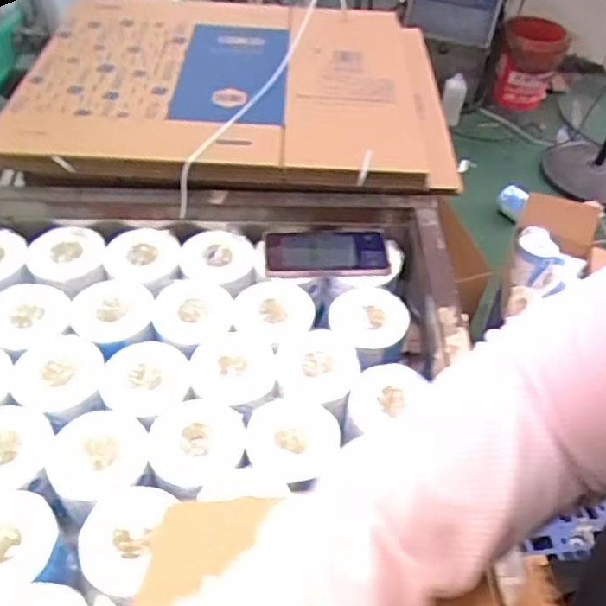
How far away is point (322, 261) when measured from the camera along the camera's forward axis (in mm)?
807

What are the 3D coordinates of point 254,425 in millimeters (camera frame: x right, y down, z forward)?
(-51, 131, 648)

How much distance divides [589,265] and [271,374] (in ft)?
4.93

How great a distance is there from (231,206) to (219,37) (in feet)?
1.23

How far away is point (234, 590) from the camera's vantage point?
284 millimetres

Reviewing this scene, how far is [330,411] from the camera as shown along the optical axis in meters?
0.68

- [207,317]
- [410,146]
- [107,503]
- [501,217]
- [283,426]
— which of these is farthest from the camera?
[501,217]

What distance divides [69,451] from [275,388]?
0.729 feet

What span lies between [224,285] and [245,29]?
553 millimetres

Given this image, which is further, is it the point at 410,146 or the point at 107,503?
the point at 410,146

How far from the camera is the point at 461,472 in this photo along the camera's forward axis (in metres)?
0.29

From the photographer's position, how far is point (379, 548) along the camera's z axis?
0.27 metres

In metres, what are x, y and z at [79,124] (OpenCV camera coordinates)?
(-0.308, -0.245, 0.847)

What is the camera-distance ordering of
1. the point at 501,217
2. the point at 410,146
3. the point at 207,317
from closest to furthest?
1. the point at 207,317
2. the point at 410,146
3. the point at 501,217

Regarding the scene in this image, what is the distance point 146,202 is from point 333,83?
0.37 m

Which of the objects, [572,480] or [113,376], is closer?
[572,480]

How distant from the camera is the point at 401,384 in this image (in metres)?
0.69

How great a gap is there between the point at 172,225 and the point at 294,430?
1.156ft

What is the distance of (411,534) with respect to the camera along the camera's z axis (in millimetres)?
280

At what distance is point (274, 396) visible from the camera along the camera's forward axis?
0.68 m

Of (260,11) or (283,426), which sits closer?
(283,426)

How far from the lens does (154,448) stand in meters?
0.62

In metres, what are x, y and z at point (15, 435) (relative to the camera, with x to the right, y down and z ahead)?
(-0.297, 0.137, 0.632)
